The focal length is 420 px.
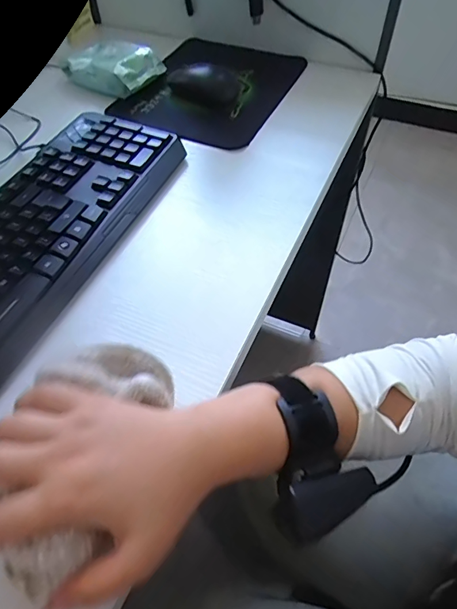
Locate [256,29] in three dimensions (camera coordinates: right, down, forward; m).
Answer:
(0.042, -0.409, 0.627)

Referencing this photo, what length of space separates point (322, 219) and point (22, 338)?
882mm

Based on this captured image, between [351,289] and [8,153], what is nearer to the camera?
[8,153]

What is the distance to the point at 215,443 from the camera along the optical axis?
260 mm

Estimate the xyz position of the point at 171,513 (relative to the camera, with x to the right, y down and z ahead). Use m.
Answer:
(-0.032, 0.119, 0.241)

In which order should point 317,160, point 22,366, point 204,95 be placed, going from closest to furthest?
1. point 22,366
2. point 317,160
3. point 204,95

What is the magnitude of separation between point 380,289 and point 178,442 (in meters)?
1.12

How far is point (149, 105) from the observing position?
56.7 centimetres

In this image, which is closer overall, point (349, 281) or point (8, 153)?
point (8, 153)

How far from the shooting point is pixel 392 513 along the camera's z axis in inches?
16.48

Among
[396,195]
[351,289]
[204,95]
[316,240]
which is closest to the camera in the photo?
[204,95]

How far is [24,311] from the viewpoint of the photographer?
0.36 m

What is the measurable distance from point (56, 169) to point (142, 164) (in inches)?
3.58

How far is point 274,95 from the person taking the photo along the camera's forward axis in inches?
22.12

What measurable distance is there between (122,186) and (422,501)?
0.44 m

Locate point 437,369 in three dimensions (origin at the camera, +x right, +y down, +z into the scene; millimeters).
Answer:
(149, 46, 301)

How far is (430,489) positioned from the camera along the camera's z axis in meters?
0.42

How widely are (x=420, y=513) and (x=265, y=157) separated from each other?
0.42m

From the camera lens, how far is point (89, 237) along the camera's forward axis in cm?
40.7

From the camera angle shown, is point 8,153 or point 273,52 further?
point 273,52

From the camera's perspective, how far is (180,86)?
22.77 inches

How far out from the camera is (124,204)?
0.44 meters
